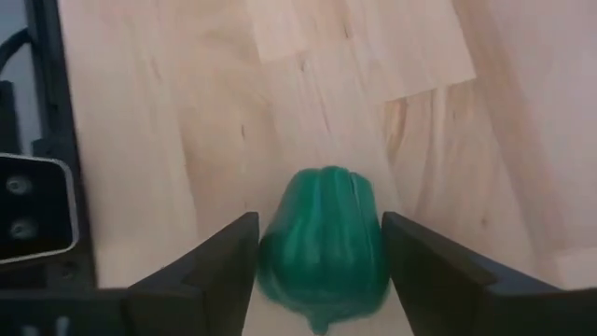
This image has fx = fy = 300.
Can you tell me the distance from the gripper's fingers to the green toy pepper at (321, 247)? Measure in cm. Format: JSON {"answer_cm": 1.4}
